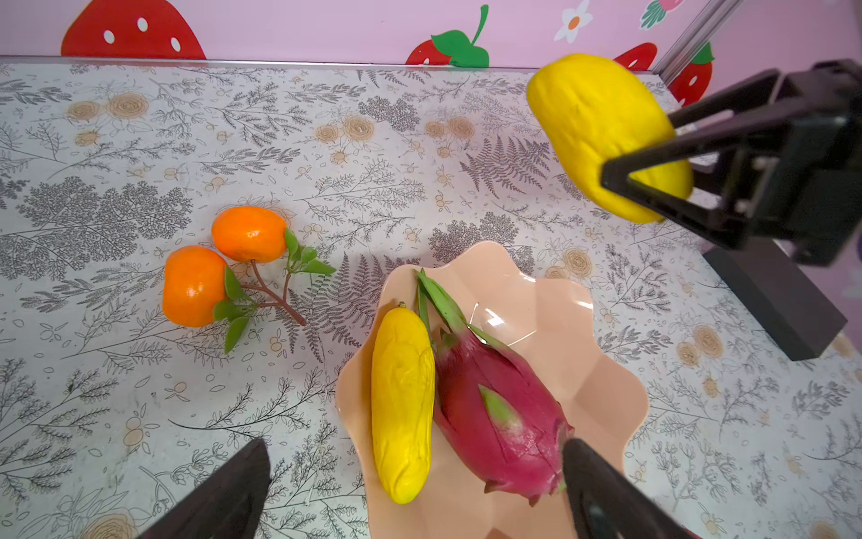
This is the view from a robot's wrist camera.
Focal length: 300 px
<question>In the camera view, which side of the magenta dragon fruit at <494, 411>, right or left, faces toward the gripper?</question>
<answer>Left.</answer>
<question>If the gripper's shell got scuffed by the magenta dragon fruit at <494, 411>, which side, right or left in the camera's view, would the scuff most likely be on?</question>
<answer>Right.</answer>
<question>In an unaltered print of this photo, which half, left or right, should you tell a friend to check for the part of the salmon-pink fruit bowl at <583, 374>?</question>
<answer>Right.</answer>
<question>Would panning the wrist camera slightly right bring the joined oranges nearer the image centre?</question>
<answer>No.</answer>
